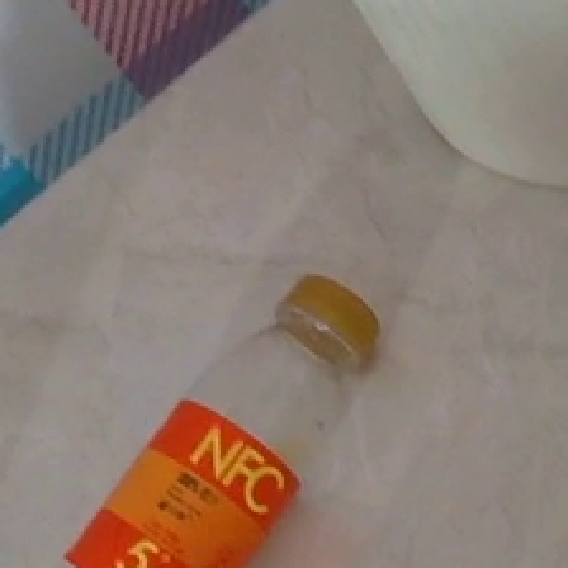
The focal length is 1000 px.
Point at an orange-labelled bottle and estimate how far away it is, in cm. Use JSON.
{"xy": [214, 480], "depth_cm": 35.7}
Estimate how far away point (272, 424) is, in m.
0.383
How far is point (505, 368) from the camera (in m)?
0.382
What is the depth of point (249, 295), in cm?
46.5
